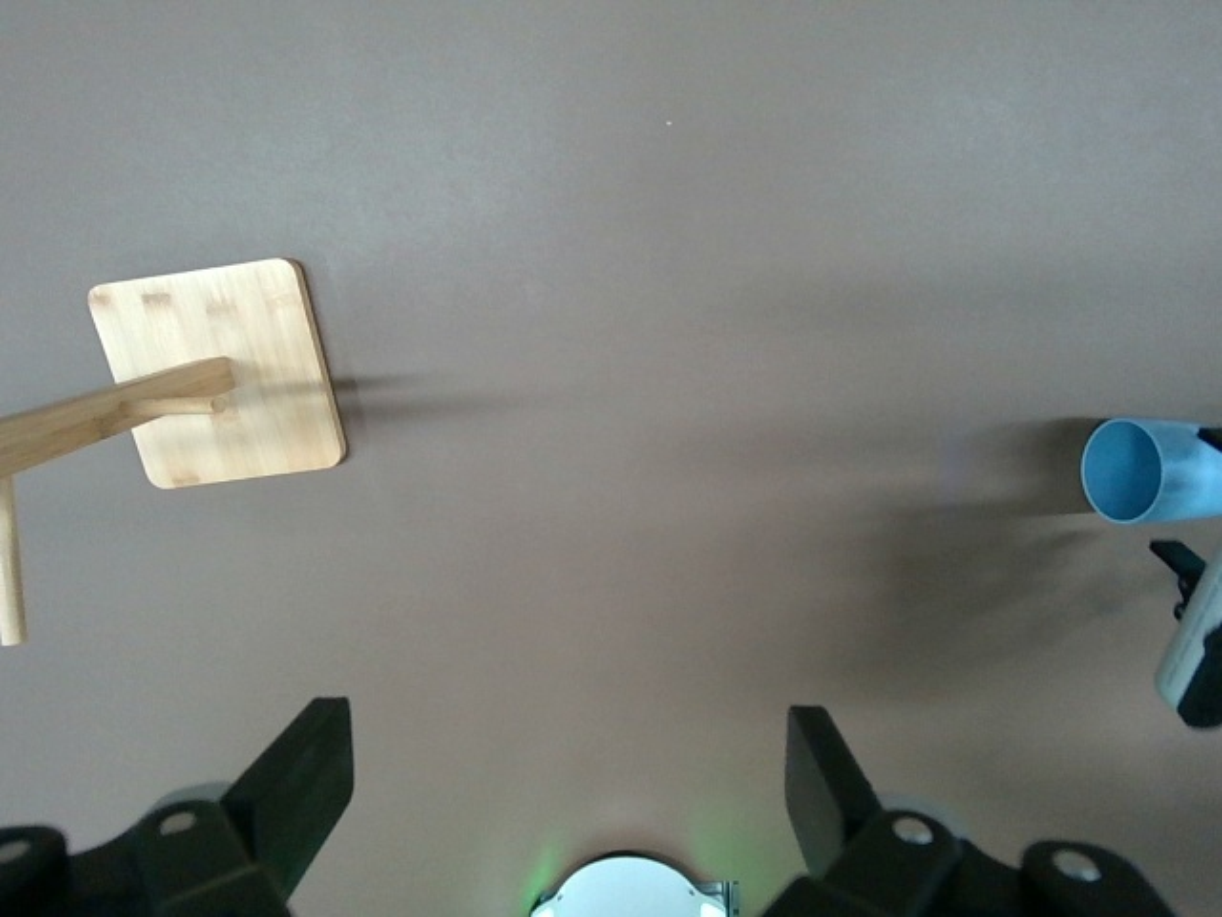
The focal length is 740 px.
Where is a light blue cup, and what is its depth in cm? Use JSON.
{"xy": [1148, 469], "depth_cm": 52.1}
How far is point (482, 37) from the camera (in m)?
0.497
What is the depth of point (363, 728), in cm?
66.4
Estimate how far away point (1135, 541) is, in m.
0.597
